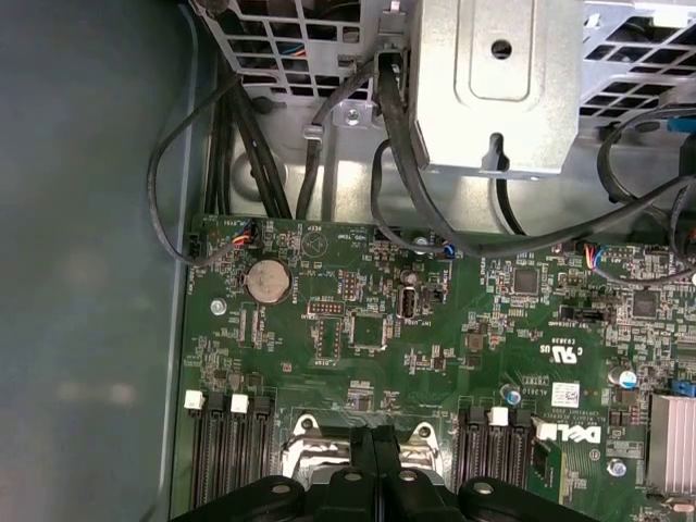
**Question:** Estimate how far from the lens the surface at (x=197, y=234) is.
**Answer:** about 19.9 cm

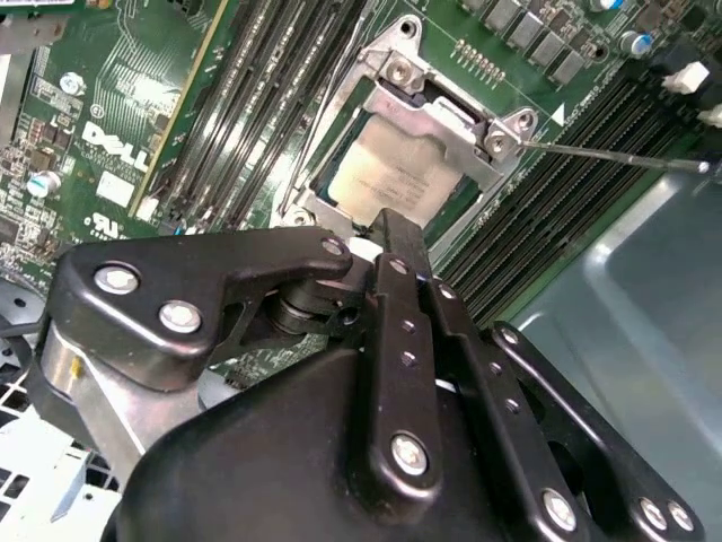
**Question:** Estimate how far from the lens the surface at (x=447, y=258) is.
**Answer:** about 20.1 cm

